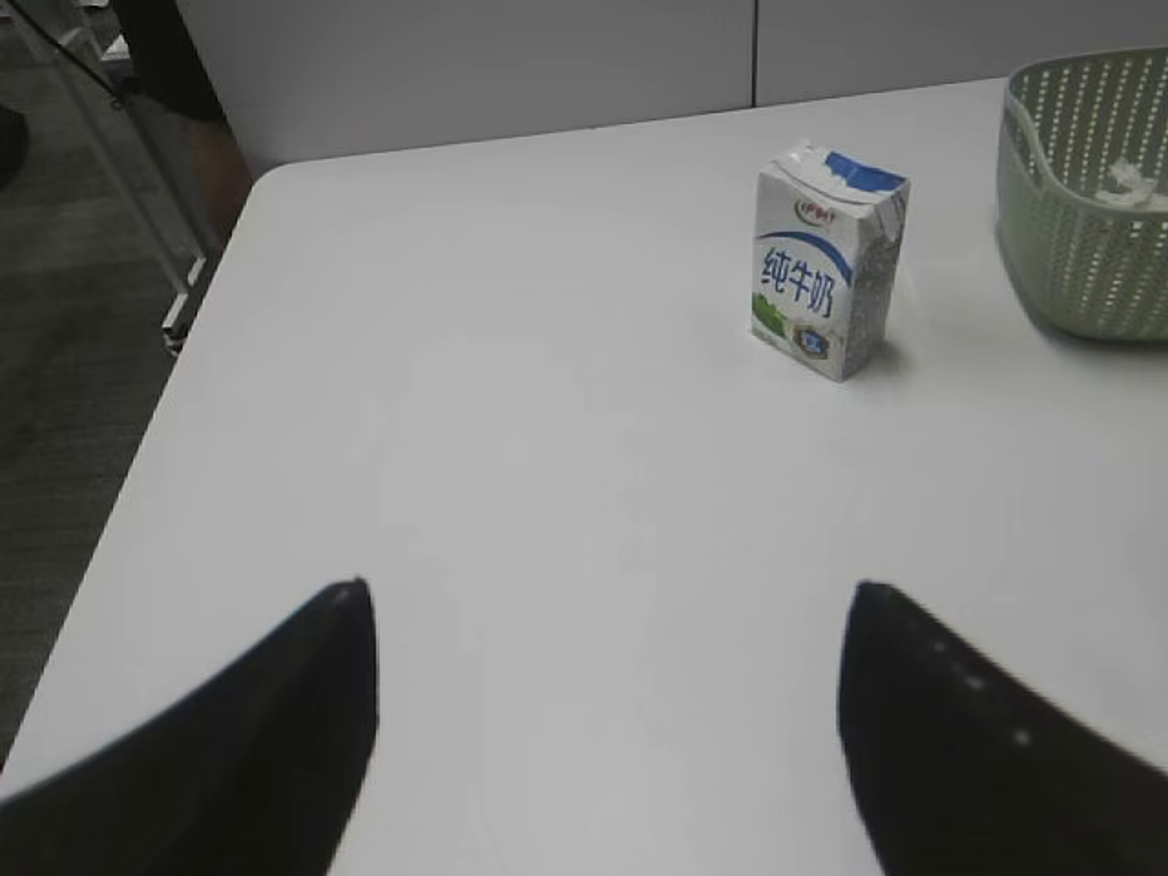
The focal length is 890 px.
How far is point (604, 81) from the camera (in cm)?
67.5
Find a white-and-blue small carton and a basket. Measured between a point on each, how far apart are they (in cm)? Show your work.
White-and-blue small carton: at (827, 265), depth ≈ 43.5 cm
Basket: at (1092, 205), depth ≈ 42.3 cm
Difference in the image plane ≈ 12.3 cm
Depth difference = 43.5 − 42.3 = 1.2 cm
Distance = √(difference in the image plane² + depth difference²) = √(12.3² + 1.2²) = 12.4 cm
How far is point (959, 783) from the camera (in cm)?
8.5
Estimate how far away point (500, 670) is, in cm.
38.3
